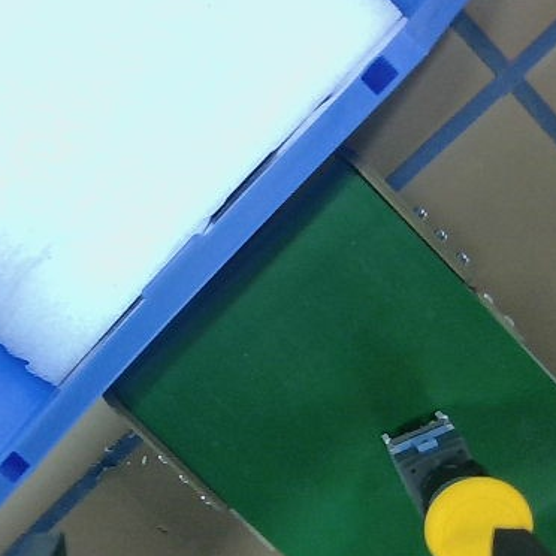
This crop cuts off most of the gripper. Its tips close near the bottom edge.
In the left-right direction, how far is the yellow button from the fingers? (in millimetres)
74 mm to the right.
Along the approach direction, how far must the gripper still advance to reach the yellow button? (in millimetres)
71 mm.
